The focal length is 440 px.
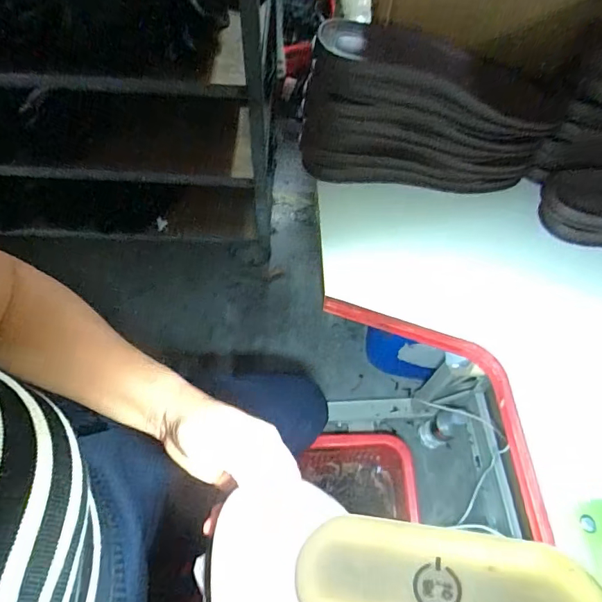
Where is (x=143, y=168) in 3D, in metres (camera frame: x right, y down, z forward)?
(-0.348, -0.293, 0.966)

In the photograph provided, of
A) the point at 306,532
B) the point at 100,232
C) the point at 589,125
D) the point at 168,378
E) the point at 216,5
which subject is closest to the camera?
the point at 306,532

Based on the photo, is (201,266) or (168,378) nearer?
(168,378)

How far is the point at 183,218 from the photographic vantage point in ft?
4.020

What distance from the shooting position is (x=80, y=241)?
120.6 centimetres

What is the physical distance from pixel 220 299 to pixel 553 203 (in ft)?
3.107

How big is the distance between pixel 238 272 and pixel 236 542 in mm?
1018

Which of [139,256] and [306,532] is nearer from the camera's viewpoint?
[306,532]

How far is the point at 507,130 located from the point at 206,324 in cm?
98.6

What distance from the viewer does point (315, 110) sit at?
0.484m

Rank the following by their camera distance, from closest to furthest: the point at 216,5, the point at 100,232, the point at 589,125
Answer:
the point at 589,125 < the point at 216,5 < the point at 100,232

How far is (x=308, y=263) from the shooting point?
1364 mm

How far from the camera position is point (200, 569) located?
29.0cm

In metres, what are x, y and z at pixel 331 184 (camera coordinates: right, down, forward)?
(0.038, -0.149, 0.559)

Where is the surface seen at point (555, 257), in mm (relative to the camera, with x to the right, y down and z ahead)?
(306, -52, 526)

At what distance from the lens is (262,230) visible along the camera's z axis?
1.230 m

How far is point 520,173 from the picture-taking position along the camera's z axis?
1.758 ft

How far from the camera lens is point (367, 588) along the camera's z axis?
0.121 meters

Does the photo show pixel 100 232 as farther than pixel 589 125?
Yes

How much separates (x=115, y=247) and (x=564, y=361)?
3.643ft

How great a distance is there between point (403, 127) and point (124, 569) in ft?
1.668

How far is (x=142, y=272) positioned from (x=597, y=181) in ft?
3.585

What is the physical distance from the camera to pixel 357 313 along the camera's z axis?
1.612 feet
